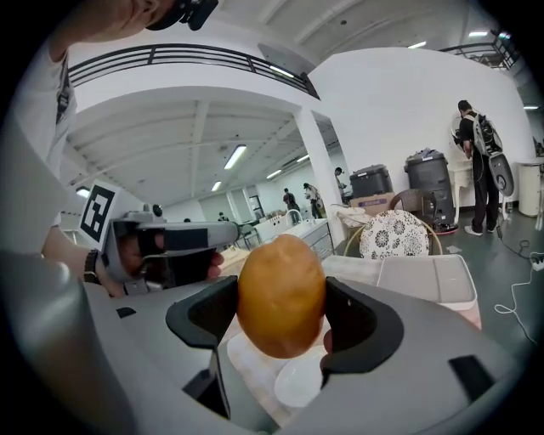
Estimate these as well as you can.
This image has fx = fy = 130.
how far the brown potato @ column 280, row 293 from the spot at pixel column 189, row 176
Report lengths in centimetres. about 407.8 cm
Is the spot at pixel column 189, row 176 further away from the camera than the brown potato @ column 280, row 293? yep
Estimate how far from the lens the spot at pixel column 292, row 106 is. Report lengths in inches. about 61.8 in
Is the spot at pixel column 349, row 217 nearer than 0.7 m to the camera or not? nope
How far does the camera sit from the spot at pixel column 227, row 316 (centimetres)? about 7.5 cm
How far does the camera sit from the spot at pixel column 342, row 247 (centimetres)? about 184.5 cm
